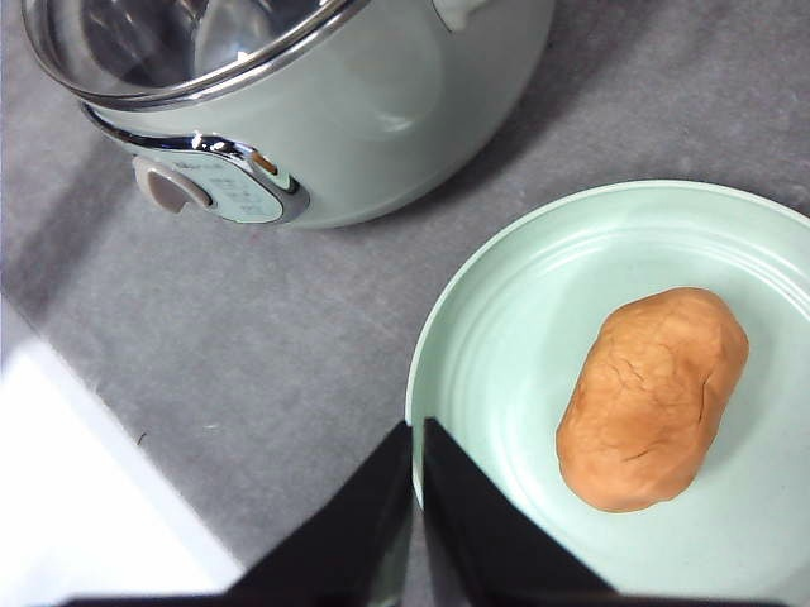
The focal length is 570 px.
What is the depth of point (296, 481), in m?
0.30
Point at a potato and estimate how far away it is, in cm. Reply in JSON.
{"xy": [652, 398], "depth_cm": 19.8}
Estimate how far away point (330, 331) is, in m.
0.32
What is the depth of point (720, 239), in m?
0.25
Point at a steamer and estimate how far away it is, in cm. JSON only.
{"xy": [367, 114], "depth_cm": 23.7}
